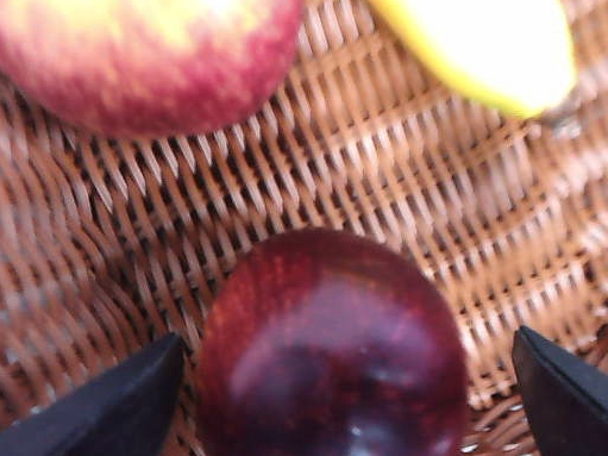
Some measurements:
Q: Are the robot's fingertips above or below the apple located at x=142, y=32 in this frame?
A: The robot's fingertips appear below the apple located at x=142, y=32 in the frame.
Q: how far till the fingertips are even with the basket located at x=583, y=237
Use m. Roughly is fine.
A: I'd say 0.05 m.
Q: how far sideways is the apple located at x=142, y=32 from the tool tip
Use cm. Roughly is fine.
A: Approximately 4 cm to the left.
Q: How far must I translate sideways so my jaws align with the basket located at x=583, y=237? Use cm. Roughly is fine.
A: 7 cm to the right or so.
